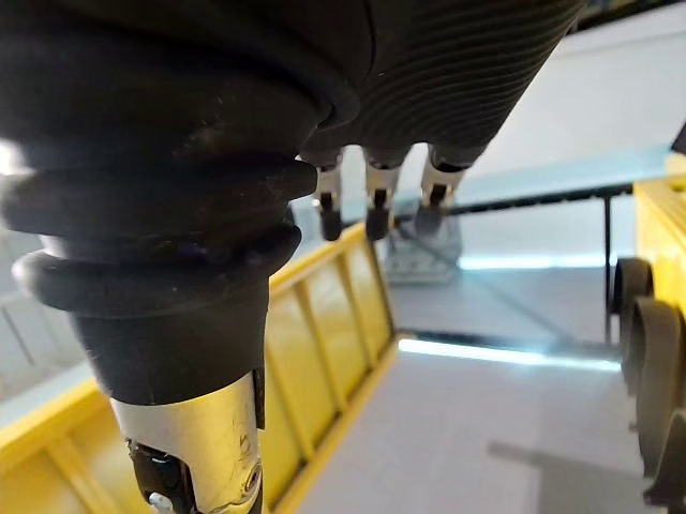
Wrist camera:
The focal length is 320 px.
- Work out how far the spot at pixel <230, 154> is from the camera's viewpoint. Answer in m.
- roughly 0.054 m
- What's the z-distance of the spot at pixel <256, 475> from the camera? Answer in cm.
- roughly 8.9 cm
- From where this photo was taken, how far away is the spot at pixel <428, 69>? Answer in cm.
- roughly 6.9 cm
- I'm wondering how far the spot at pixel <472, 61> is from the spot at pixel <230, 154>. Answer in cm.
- roughly 5.3 cm
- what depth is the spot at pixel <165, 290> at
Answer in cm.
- roughly 5.6 cm
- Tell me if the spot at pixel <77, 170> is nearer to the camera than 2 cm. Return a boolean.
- false
